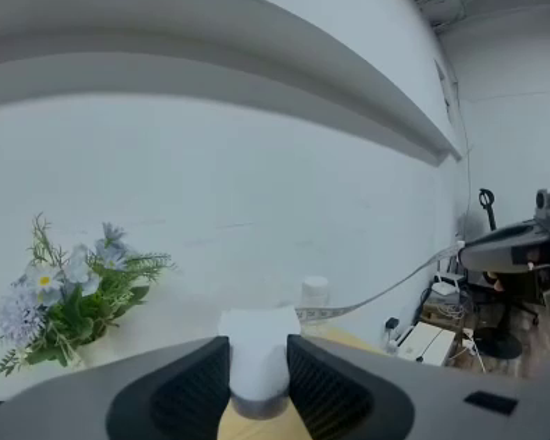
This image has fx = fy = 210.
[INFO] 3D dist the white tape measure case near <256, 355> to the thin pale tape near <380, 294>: 41.2 inches
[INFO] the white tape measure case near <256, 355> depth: 4.1 inches
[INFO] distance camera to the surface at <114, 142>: 12.1 inches
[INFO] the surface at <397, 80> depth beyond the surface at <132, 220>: 12.8 inches
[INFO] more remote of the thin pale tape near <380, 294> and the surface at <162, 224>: The thin pale tape near <380, 294>
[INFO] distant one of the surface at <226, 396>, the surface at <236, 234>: The surface at <236, 234>
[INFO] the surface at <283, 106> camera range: 21.5 inches
